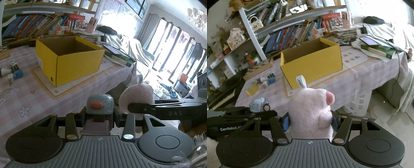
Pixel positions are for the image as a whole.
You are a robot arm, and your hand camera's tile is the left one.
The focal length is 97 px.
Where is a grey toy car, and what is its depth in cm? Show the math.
Position in the image: (99, 104)
Edge pixels: (86, 114), (113, 115)
Apparent size = sqrt((113 - 86)**2 + (115 - 114)**2) = 27 px
Physical size ~ 3.2 cm
Depth = focal length * physical size / apparent size = 97 * 3.2 / 27 = 11.5 cm
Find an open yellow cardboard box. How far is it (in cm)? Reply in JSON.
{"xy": [69, 58], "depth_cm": 28.0}
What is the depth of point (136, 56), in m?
2.283
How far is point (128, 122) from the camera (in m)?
0.079
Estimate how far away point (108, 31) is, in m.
1.361
